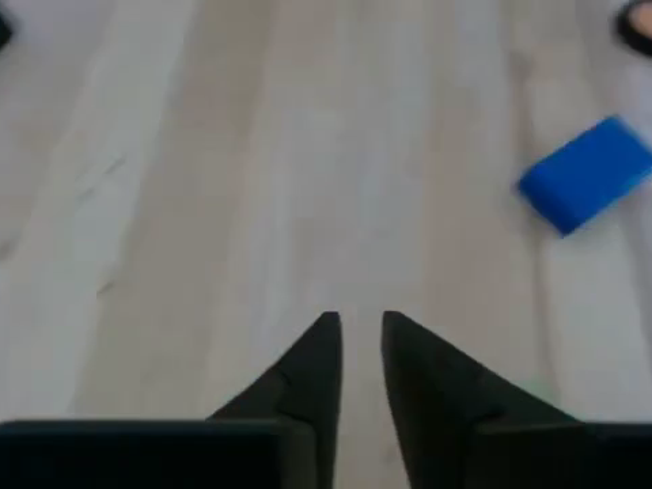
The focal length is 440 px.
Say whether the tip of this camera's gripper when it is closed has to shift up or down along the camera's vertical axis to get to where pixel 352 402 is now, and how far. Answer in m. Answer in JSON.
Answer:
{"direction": "down", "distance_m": 0.042}

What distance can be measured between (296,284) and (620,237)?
0.509 ft

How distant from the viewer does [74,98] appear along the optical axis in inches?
8.89

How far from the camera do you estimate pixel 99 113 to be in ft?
0.732

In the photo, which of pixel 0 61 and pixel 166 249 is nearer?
pixel 166 249

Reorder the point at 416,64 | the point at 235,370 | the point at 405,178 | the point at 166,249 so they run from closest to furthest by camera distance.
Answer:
the point at 235,370
the point at 166,249
the point at 405,178
the point at 416,64

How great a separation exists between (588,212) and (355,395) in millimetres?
132

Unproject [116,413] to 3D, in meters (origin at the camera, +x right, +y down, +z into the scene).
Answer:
(-0.080, 0.064, 0.163)

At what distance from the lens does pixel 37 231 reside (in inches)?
7.59

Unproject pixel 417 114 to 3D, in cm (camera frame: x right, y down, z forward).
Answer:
(4.8, -6.9, 23.5)

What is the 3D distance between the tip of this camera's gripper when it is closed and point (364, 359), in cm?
7.4

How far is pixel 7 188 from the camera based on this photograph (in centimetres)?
20.1

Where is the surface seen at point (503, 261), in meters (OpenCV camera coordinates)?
(0.080, 0.008, 0.201)

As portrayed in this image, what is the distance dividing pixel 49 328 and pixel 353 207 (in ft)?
0.459

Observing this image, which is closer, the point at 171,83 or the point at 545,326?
the point at 545,326

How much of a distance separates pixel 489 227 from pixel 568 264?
39 millimetres

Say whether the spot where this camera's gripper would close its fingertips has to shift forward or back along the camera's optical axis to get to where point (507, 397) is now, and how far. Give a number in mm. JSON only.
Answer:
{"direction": "back", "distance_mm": 45}

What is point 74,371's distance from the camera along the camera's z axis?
0.169 metres

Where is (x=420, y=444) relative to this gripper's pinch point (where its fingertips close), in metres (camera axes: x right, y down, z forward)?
(0.009, 0.015, -0.032)

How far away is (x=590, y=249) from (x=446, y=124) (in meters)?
0.093

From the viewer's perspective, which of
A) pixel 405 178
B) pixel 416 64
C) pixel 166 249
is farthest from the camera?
pixel 416 64

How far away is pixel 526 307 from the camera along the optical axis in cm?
19.2

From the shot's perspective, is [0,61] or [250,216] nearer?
[250,216]

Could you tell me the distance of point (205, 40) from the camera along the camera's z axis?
249 mm

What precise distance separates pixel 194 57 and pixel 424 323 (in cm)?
18.8

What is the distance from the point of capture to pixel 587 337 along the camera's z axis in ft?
0.617

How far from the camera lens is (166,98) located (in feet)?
0.753
